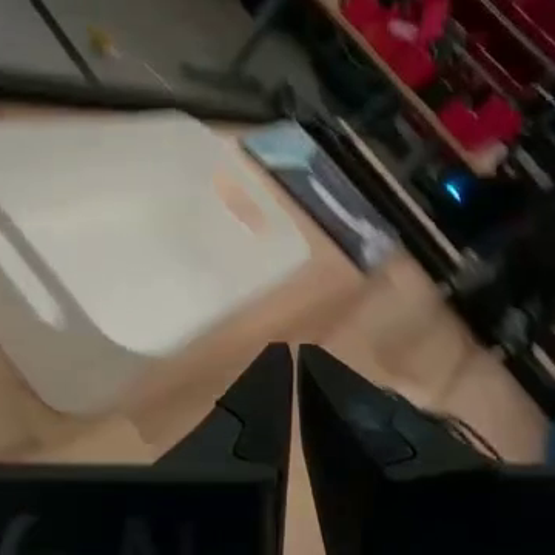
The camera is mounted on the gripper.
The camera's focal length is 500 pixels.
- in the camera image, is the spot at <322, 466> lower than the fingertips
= yes
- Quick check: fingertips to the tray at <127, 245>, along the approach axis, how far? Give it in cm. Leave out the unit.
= 24.9
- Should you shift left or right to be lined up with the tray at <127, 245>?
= left
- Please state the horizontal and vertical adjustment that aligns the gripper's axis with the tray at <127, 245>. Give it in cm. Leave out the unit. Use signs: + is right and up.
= -10.2, -4.3
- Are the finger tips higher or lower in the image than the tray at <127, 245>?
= lower
